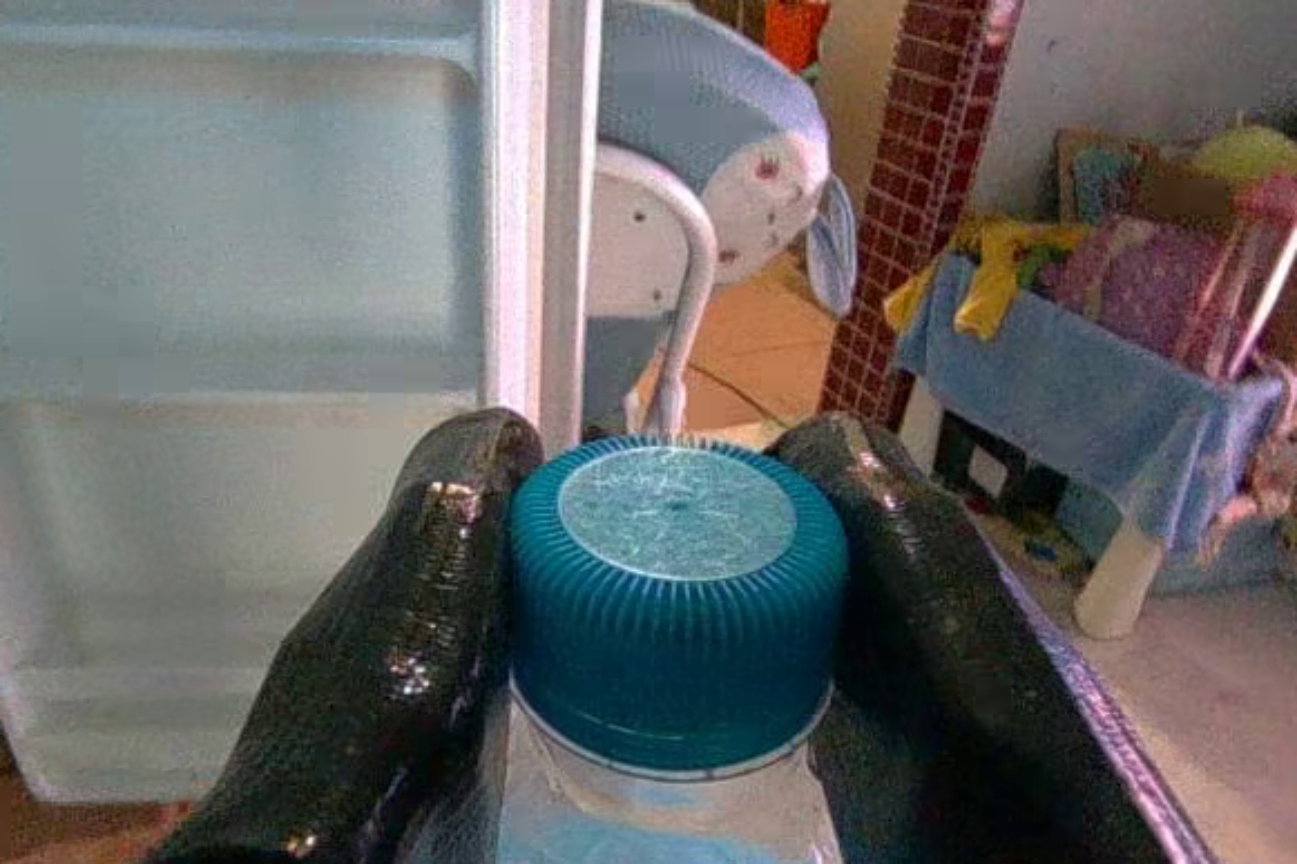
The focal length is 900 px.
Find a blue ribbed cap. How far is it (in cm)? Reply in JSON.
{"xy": [679, 565], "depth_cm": 7.1}
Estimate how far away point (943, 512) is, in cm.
7.5
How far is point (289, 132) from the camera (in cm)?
50.0
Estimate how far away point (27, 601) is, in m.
0.612
